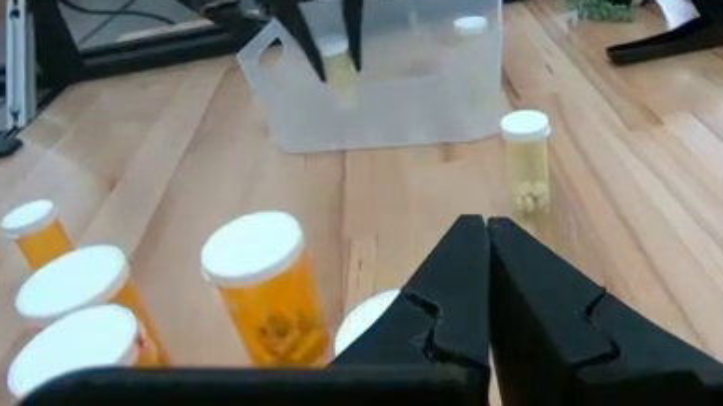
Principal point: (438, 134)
Question: Give the vector from the gripper fingertips to the white-capped amber medicine bottle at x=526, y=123 in centimeters, in the camera frame with x right, y down, z forward.
Answer: (4.1, -2.5, 22.9)

